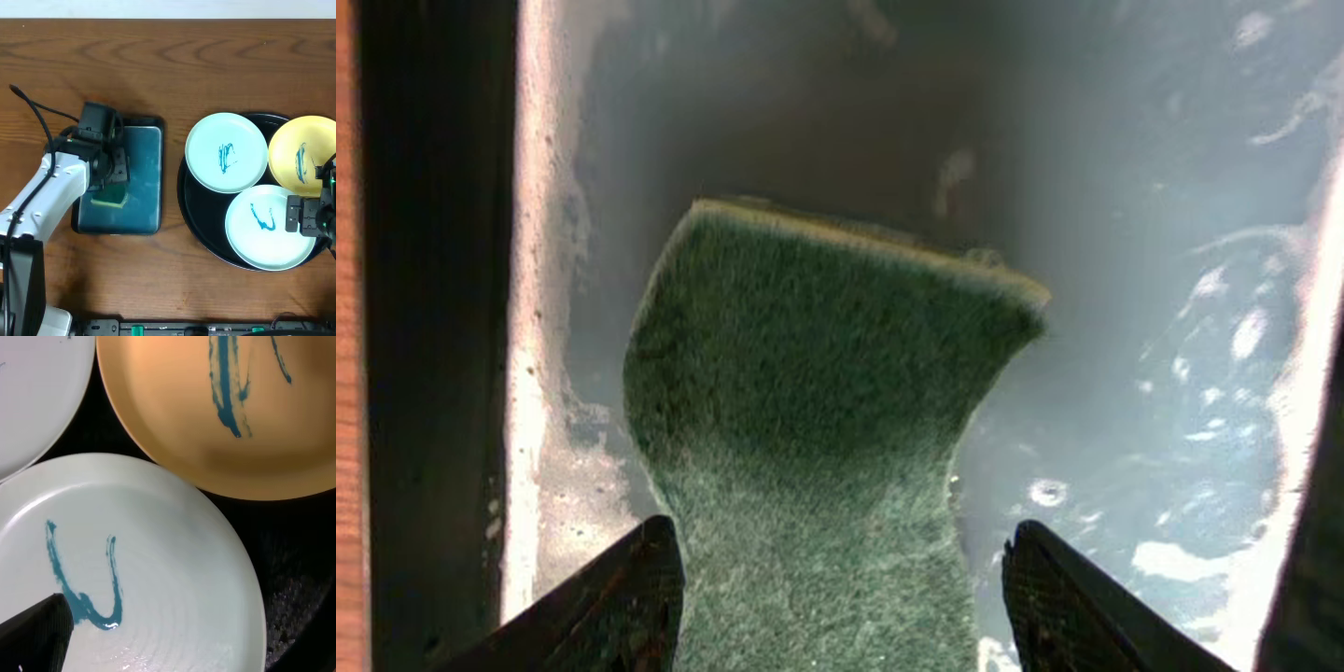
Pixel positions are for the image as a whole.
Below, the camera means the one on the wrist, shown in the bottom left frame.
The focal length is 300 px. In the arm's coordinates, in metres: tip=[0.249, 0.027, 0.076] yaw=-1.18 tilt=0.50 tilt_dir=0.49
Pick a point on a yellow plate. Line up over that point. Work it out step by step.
Yellow plate: pixel (306, 420)
Spot straight below the gripper: (217, 574)
Offset right in the picture ≈ 0.048 m
Offset up in the picture ≈ 0.084 m
Picture right, in the arm's axes = (cos(yaw), sin(yaw)) = (cos(-1.18), sin(-1.18)) = (0.381, -0.925)
Picture up, in the arm's axes = (-sin(yaw), cos(yaw)) = (0.925, 0.381)
Move = offset right * picture right + offset up * picture up = 0.048 * (0.381, -0.925) + 0.084 * (0.925, 0.381) = (0.096, -0.012) m
Goal = tip + move = (0.249, 0.027) + (0.096, -0.012) = (0.345, 0.015) m
Distance to move = sqrt(0.096^2 + (-0.012)^2) = 0.097 m
Lined up to begin with (within 0.02 m)? 0.097 >= 0.02, so no
